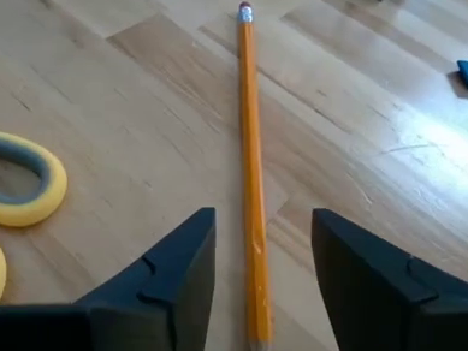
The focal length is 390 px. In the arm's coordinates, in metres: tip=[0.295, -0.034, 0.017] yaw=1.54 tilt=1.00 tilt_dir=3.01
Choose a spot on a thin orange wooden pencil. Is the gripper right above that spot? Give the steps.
Thin orange wooden pencil: at (249, 156)
Where the gripper would land: (247, 265)
Error right in the picture ≈ 0.002 m
Error up in the picture ≈ 0.047 m
Picture right, in the arm's axes = (cos(yaw), sin(yaw)) = (cos(1.54), sin(1.54)) = (0.031, 1.000)
Picture up, in the arm's axes = (-sin(yaw), cos(yaw)) = (-1.000, 0.031)
Move = error right × picture right + error up × picture up = 0.002 × (0.031, 1.000) + 0.047 × (-1.000, 0.031) = (-0.047, 0.003) m
Target = tip + move = (0.295, -0.034) + (-0.047, 0.003) = (0.248, -0.031) m
Length of the move = √((-0.047)² + 0.003²) = 0.047 m
Lined up (within 0.02 m)? 0.047 ≥ 0.02, so no
